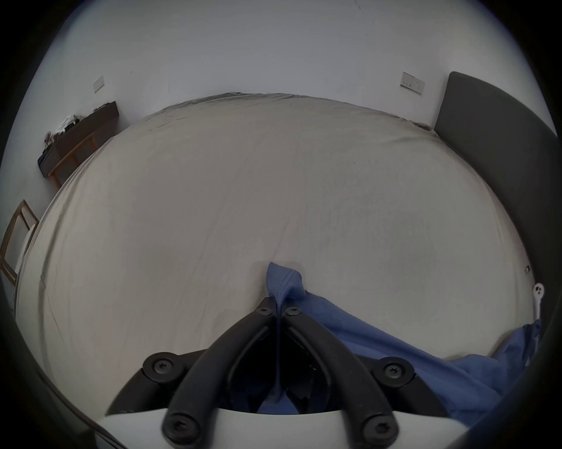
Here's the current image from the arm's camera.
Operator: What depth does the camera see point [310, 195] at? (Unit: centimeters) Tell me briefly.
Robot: Seen from the camera, point [310, 195] lies at a depth of 20.0 centimeters.
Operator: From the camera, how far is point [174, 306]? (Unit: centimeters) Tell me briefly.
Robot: Point [174, 306] has a depth from the camera of 11.2 centimeters.
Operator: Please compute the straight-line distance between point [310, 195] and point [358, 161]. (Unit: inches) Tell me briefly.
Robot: A straight line from point [310, 195] to point [358, 161] would be 5.7 inches long.
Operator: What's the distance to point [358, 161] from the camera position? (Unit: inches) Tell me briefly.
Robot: The depth of point [358, 161] is 10.5 inches.
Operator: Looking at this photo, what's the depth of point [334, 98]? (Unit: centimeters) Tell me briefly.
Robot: Point [334, 98] has a depth from the camera of 71.8 centimeters.
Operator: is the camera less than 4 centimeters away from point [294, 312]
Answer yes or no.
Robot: no
